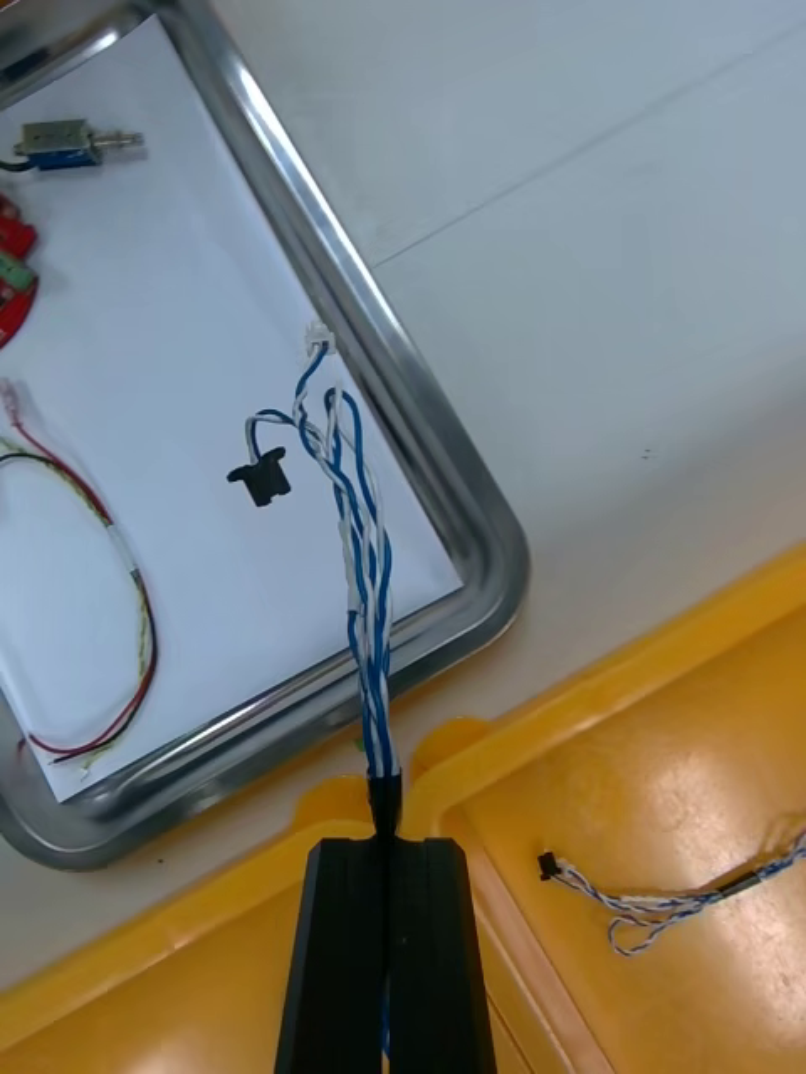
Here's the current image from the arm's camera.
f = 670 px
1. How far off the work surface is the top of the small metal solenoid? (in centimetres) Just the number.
1.7
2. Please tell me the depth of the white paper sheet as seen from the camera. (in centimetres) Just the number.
30.4
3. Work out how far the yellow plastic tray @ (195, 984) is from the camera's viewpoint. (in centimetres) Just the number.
30.9
